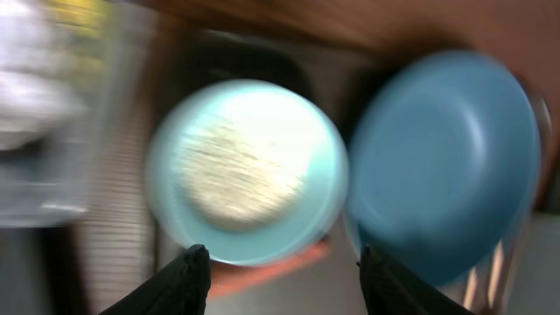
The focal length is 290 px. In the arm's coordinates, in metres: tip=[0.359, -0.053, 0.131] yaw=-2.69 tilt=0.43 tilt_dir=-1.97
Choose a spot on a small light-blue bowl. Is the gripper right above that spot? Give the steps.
Small light-blue bowl: at (259, 246)
Spot straight below the gripper: (226, 175)
Offset right in the image ≈ 0.020 m
Offset up in the image ≈ -0.051 m
Image right, in the arm's axes = (cos(yaw), sin(yaw)) = (cos(-2.69), sin(-2.69)) = (-0.900, -0.436)
Image up, in the arm's axes = (-sin(yaw), cos(yaw)) = (0.436, -0.900)
Move = offset right · image right + offset up · image up = 0.020 · (-0.900, -0.436) + (-0.051) · (0.436, -0.900) = (-0.040, 0.037) m
Target = tip + move = (0.359, -0.053) + (-0.040, 0.037) = (0.319, -0.016) m
Length of the move = √((-0.040)² + 0.037²) = 0.054 m
Lined up (within 0.02 m)? 0.054 ≥ 0.02, so no
